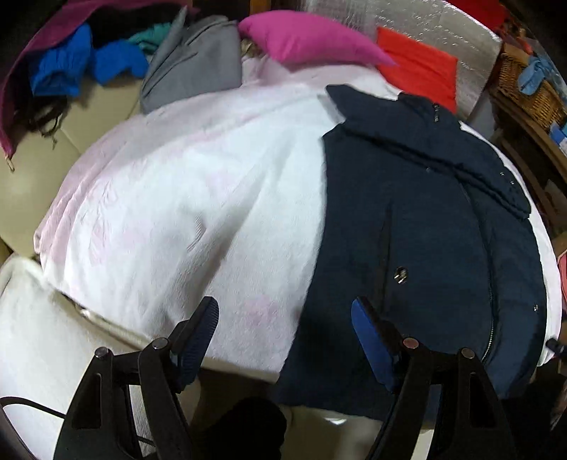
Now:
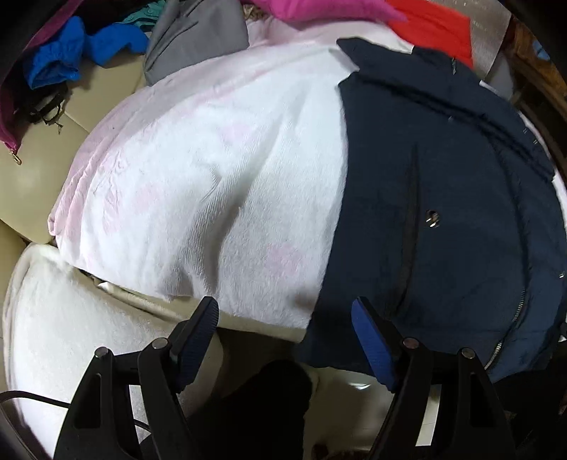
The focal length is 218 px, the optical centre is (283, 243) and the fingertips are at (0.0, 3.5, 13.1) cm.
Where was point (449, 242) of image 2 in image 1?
[416, 295]
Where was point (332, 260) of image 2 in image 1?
[304, 314]
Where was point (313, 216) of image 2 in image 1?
[289, 272]
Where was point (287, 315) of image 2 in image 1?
[263, 359]
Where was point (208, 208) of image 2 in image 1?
[192, 258]
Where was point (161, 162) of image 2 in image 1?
[149, 202]
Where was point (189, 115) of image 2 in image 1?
[178, 156]
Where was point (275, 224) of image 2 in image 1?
[253, 277]
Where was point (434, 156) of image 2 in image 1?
[408, 212]
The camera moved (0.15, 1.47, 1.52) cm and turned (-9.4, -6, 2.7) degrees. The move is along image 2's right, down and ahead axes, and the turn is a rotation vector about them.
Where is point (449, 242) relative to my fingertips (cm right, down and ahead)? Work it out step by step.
Match in image 1: (416, 295)
Lens distortion: too large to triangulate
Depth ≈ 13.7 cm
Right of the camera ≈ 13.3 cm
Down from the camera ≈ -0.1 cm
Offset = (right, down, depth) - fingertips = (13.3, -0.1, 13.7) - (0.0, 3.5, 13.1) = (13.3, -3.6, 0.6) cm
Between the fingers? no
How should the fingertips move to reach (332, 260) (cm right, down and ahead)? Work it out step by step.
Match in image 1: (304, 314)
Lens distortion: too large to triangulate
Depth ≈ 14.7 cm
Right of the camera = (x - centre x) × depth / focal length = (332 - 283) × 14.7 / 218 = 3.3 cm
Down from the camera = (y - centre y) × depth / focal length = (260 - 243) × 14.7 / 218 = 1.1 cm
Offset = (right, down, depth) - fingertips = (3.3, 1.1, 14.7) - (0.0, 3.5, 13.1) = (3.3, -2.4, 1.6) cm
Between the fingers? no
